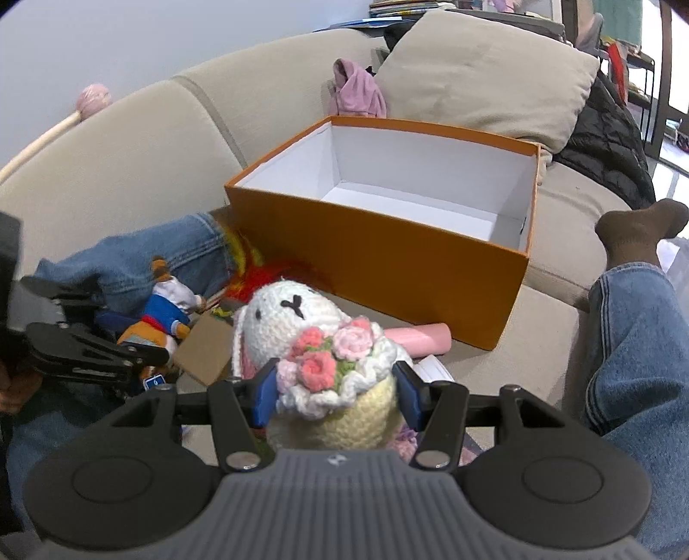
Would you say the spot at (396, 389) or the spot at (228, 255) is farther from the camera?
[A] the spot at (396, 389)
[B] the spot at (228, 255)
Answer:
B
Quick one: depth of the spot at (464, 344)?
[A] 144 mm
[B] 546 mm
[C] 281 mm
Answer:
C
How far is the spot at (537, 170) from me, looking through this camera?
[A] 492 mm
[B] 932 mm
[C] 259 mm
[D] 137 mm
Answer:
C
How much distance separates the camera from the spot at (100, 331)?
[A] 537 mm
[B] 278 mm
[C] 1039 mm
[D] 2011 mm
Answer:
B
I need to know: is the spot at (360, 290) over 540 mm from the camera?
[A] No
[B] Yes
Answer:
A
What's the depth to the spot at (345, 29)?
[A] 1111 mm
[B] 667 mm
[C] 1848 mm
[D] 3076 mm
Answer:
B
